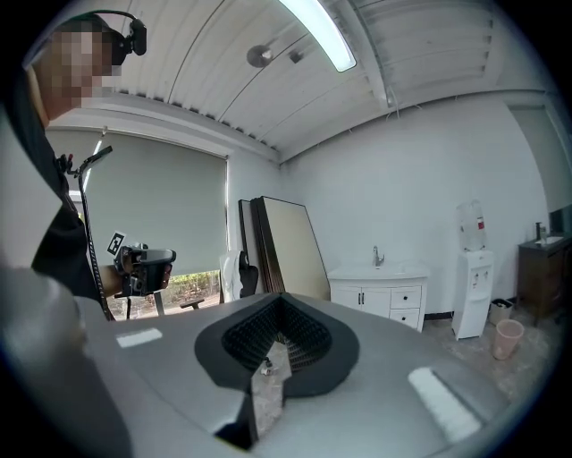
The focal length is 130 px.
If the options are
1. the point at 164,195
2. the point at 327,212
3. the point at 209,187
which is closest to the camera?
the point at 164,195

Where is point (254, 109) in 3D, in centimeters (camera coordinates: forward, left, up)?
(144.1, 39.5, 156.5)

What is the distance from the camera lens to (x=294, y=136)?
205.4 cm

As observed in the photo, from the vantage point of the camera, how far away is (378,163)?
4.942 ft

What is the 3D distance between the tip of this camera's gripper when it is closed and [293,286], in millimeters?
1454

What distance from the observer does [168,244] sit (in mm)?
1245

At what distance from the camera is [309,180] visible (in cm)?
222.6

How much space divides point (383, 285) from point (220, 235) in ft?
6.621

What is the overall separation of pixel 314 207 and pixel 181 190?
1.914 m

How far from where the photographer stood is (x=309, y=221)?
219.3 cm

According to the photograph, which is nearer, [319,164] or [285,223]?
[285,223]

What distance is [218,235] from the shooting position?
1.740 meters

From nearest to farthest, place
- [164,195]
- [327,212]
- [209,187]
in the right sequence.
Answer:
[164,195] < [209,187] < [327,212]

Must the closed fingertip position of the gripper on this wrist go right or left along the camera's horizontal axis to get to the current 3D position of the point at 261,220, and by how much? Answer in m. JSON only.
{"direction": "left", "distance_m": 0.266}

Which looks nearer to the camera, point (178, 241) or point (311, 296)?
point (178, 241)

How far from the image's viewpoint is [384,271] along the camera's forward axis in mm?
1204

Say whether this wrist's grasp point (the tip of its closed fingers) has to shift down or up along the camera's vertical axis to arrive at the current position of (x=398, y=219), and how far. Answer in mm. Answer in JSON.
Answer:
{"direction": "up", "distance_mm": 148}

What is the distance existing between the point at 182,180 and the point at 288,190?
175.7 centimetres

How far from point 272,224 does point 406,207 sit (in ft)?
5.409

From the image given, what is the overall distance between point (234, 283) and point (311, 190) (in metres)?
1.793

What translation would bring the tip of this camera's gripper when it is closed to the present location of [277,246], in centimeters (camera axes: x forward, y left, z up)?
(137.2, 6.5, -15.8)

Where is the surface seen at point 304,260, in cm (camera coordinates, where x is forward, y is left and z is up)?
(172.4, -26.4, -43.7)

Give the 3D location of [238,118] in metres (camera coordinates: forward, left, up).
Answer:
(1.548, 0.645, 1.531)

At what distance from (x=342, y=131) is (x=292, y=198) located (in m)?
1.424

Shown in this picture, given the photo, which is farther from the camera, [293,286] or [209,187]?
[209,187]

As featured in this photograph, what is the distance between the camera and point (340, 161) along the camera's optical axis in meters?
1.864

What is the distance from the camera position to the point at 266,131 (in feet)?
6.161
